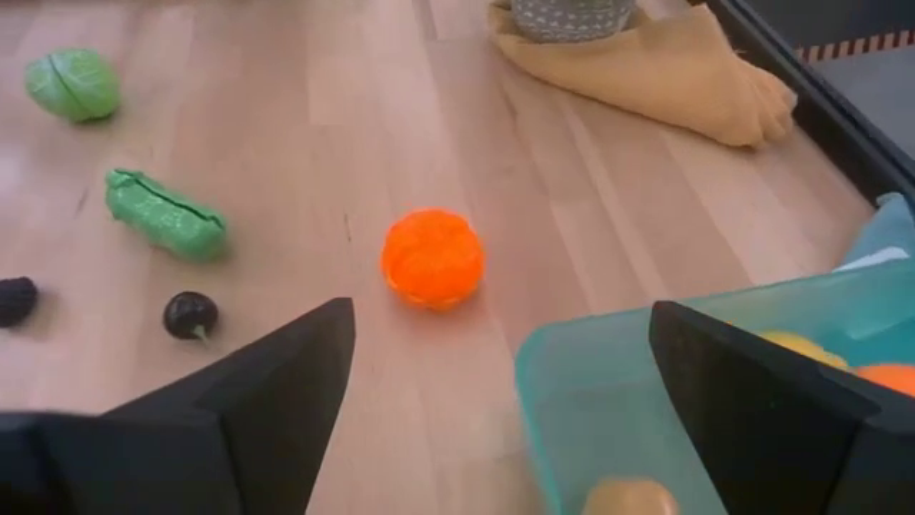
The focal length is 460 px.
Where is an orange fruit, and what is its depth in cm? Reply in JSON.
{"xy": [433, 249], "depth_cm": 22.6}
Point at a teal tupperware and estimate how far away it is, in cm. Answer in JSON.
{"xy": [602, 422], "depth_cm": 21.4}
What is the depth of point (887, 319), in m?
0.23
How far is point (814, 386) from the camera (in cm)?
6.8
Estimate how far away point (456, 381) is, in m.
0.23
